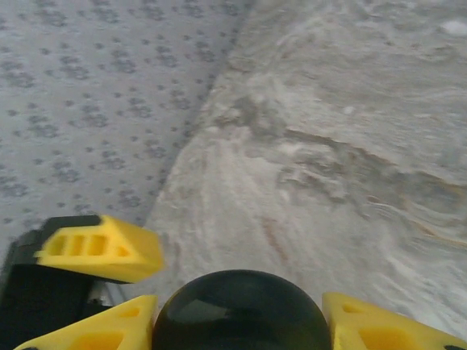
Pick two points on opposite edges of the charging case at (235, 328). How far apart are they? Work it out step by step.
Actual size ≈ 4.1 cm
Opposite edges: (155, 328), (327, 328)
Size in the image = 327 − 155 = 172 px
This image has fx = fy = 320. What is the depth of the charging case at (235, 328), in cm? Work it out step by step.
Distance from the camera = focal length × actual size ÷ size in the image = 320 × 4.1 ÷ 172 = 7.6 cm
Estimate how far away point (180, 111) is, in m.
0.668
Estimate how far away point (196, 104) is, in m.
0.683
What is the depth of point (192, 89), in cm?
67.1
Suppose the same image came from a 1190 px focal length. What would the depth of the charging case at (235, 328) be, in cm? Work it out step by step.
Distance from the camera = focal length × actual size ÷ size in the image = 1190 × 4.1 ÷ 172 = 28.4 cm
